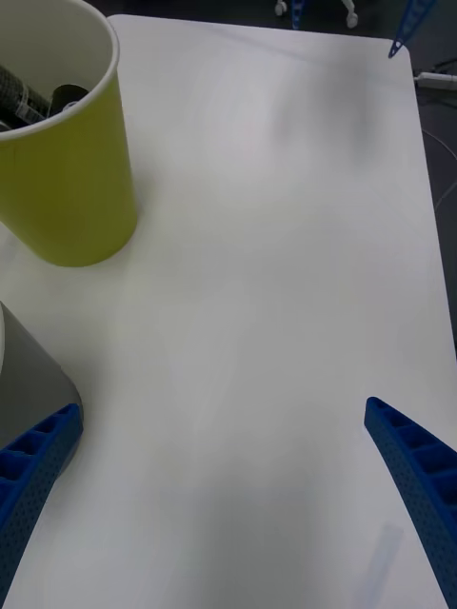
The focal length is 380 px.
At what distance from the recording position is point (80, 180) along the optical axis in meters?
0.357

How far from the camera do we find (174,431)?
16.02 inches

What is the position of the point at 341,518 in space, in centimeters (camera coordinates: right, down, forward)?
(11.7, 21.6, 37.9)

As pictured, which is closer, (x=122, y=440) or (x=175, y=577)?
(x=175, y=577)

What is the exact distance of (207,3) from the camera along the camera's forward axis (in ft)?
7.059

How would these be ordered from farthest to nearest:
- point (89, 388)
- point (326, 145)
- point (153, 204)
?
point (326, 145)
point (153, 204)
point (89, 388)

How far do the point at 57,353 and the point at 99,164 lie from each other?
220 mm

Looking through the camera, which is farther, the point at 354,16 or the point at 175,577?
the point at 354,16

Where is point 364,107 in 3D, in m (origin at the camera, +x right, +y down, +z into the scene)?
(0.230, -0.335, 0.623)

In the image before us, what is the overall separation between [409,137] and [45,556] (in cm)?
73.6

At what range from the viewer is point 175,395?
0.422m

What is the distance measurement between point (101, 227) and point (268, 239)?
0.217 metres

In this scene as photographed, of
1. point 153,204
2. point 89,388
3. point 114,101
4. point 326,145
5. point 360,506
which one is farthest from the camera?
point 326,145

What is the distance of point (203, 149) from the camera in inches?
22.58

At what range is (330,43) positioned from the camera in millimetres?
692

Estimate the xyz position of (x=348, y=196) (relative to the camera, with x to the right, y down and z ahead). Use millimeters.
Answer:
(178, -161, 544)

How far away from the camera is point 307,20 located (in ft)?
6.756

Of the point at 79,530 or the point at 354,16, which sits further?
the point at 354,16

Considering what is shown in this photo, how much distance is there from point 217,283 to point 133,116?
33.2 cm

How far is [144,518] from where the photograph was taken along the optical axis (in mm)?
372

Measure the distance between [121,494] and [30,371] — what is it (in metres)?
0.185

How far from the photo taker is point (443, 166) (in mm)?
1592

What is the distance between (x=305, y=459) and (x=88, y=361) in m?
0.268
